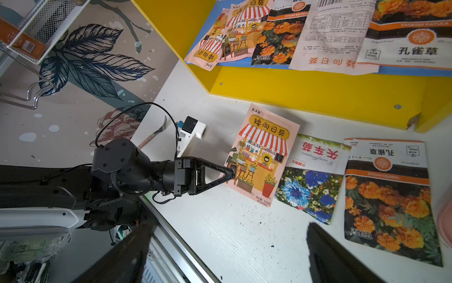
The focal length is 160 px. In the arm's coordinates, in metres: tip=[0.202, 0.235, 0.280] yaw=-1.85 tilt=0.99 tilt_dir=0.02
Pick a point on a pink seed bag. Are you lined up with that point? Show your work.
Pink seed bag: pixel (264, 157)
Going straight down, the gripper lands at: (284, 226)
Gap right in the image ≈ -0.016 m
Gap up in the image ≈ 0.120 m
Image right, in the arm's axes = (cos(yaw), sin(yaw)) = (cos(-1.85), sin(-1.85)) = (-0.276, -0.961)
Image up, in the arm's axes = (-sin(yaw), cos(yaw)) = (0.961, -0.276)
Move = gap right · image right + gap up · image up = -0.016 · (-0.276, -0.961) + 0.120 · (0.961, -0.276) = (0.120, -0.018) m
New position = tip + move = (0.202, 0.235) + (0.120, -0.018) = (0.322, 0.217) m
Distance to move = √(0.120² + (-0.018)²) = 0.121 m
Lined up (within 0.02 m)? 0.121 ≥ 0.02, so no
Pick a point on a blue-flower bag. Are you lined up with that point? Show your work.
Blue-flower bag: pixel (310, 190)
Going straight down, the gripper lands at: (284, 226)
Gap right in the image ≈ 0.059 m
Gap up in the image ≈ 0.060 m
Image right, in the arm's axes = (cos(yaw), sin(yaw)) = (cos(-1.85), sin(-1.85)) = (-0.276, -0.961)
Image up, in the arm's axes = (-sin(yaw), cos(yaw)) = (0.961, -0.276)
Move = gap right · image right + gap up · image up = 0.059 · (-0.276, -0.961) + 0.060 · (0.961, -0.276) = (0.041, -0.073) m
New position = tip + move = (0.202, 0.235) + (0.041, -0.073) = (0.243, 0.162) m
Distance to move = √(0.041² + (-0.073)²) = 0.084 m
Lined up (within 0.02 m)? 0.084 ≥ 0.02, so no
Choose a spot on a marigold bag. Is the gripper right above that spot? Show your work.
Marigold bag: pixel (386, 203)
Going straight down, the gripper lands at: (284, 226)
Gap right in the image ≈ 0.168 m
Gap up in the image ≈ 0.034 m
Image right, in the arm's axes = (cos(yaw), sin(yaw)) = (cos(-1.85), sin(-1.85)) = (-0.276, -0.961)
Image up, in the arm's axes = (-sin(yaw), cos(yaw)) = (0.961, -0.276)
Move = gap right · image right + gap up · image up = 0.168 · (-0.276, -0.961) + 0.034 · (0.961, -0.276) = (-0.014, -0.171) m
New position = tip + move = (0.202, 0.235) + (-0.014, -0.171) = (0.188, 0.064) m
Distance to move = √((-0.014)² + (-0.171)²) = 0.172 m
Lined up (within 0.02 m)? 0.172 ≥ 0.02, so no
